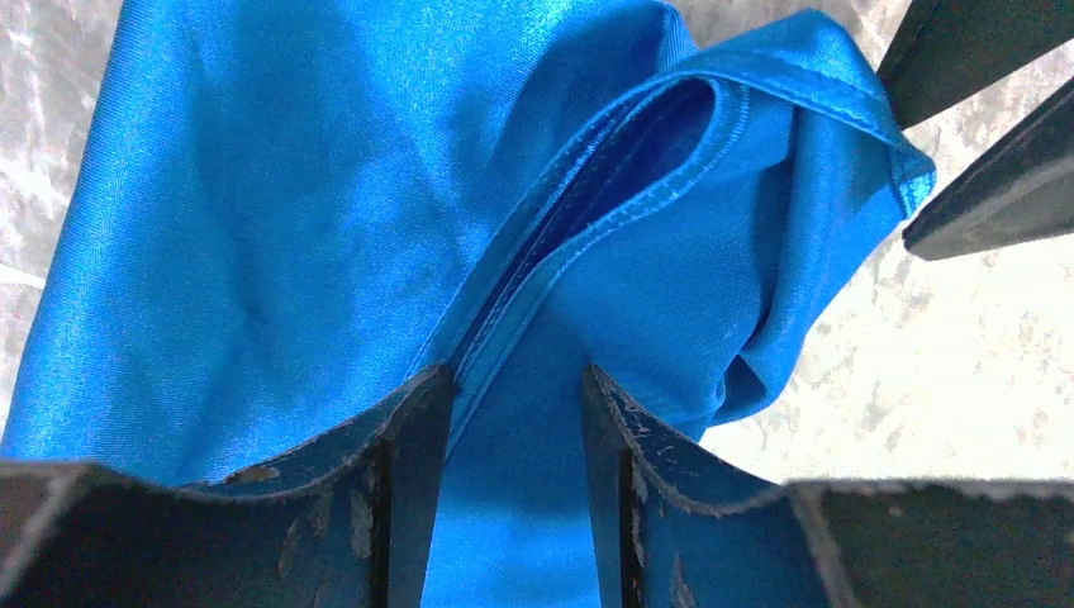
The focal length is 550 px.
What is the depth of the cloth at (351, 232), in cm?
13.0
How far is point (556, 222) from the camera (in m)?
0.137
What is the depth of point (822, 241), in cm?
12.6
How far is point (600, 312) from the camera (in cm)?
14.3
